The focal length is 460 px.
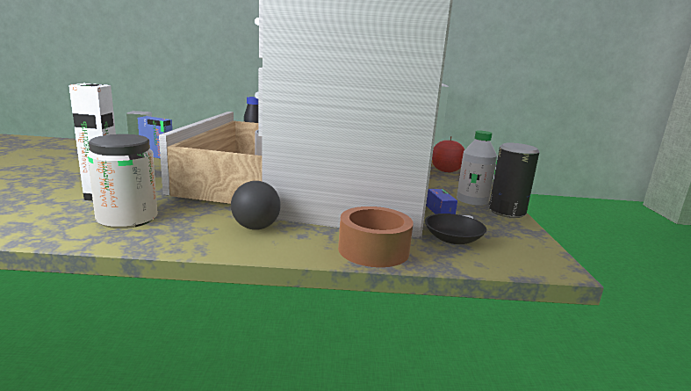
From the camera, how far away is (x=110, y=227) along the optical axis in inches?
25.88

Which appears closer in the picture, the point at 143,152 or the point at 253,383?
the point at 143,152

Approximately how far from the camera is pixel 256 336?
161.9cm

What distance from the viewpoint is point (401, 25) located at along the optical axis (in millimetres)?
612

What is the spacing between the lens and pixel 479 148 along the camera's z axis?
84.0cm

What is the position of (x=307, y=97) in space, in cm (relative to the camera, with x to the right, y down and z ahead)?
(-5.4, -14.1, 66.3)

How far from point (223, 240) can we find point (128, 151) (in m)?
0.18

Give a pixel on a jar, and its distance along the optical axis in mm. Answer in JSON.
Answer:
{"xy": [122, 180], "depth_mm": 634}

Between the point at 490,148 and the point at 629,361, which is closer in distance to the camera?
the point at 490,148

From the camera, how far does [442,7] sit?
59.7 centimetres

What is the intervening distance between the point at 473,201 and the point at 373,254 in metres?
0.34

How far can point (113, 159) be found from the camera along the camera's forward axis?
0.62m

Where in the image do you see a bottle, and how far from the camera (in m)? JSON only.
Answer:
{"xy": [478, 170], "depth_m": 0.844}

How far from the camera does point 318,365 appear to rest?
1.49 metres

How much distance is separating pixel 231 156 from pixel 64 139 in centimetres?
65.7

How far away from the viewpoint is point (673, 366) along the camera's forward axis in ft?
5.29

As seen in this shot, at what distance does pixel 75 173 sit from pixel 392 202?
0.63 meters

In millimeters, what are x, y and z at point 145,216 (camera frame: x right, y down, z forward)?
(-293, 31, 670)

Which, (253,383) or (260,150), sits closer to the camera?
(260,150)

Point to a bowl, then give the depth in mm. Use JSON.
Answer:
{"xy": [455, 228], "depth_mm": 732}
